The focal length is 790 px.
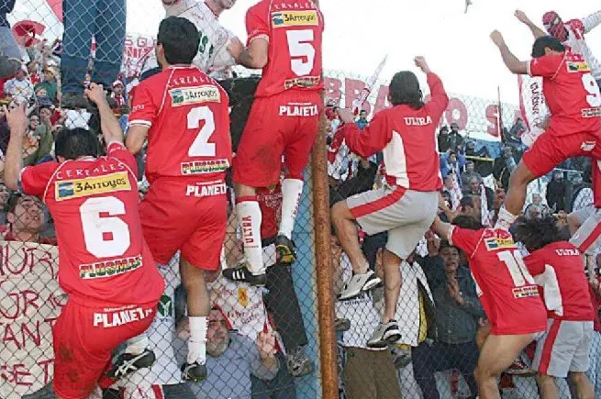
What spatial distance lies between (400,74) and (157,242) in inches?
97.0

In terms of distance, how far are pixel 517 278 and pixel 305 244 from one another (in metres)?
1.94

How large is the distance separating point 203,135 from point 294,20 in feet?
3.46

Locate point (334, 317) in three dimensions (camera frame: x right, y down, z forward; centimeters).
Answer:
(21, 75, 510)

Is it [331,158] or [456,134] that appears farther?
[456,134]

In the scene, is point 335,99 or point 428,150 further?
point 335,99

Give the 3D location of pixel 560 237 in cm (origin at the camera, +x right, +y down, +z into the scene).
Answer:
(224, 32, 701)

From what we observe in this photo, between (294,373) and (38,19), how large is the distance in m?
3.91

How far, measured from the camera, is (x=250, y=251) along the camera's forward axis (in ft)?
15.9

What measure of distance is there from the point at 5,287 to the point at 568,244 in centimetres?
466

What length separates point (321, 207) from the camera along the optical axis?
5225 millimetres

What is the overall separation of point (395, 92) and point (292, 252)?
1.64 meters

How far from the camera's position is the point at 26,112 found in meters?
4.67

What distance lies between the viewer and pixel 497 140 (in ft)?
46.0

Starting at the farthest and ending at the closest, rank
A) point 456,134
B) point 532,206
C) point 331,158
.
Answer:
point 456,134
point 532,206
point 331,158

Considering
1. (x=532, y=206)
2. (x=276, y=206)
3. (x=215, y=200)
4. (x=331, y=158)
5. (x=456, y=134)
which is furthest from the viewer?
(x=456, y=134)

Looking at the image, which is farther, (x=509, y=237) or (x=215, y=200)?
(x=509, y=237)

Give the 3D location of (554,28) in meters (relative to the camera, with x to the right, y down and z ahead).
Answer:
(2.62, -1.77, 8.27)

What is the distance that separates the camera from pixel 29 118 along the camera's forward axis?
18.7 ft

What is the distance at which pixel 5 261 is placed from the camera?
14.9ft

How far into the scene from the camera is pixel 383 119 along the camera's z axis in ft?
18.9

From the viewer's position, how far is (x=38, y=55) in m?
7.35

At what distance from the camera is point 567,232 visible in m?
8.24
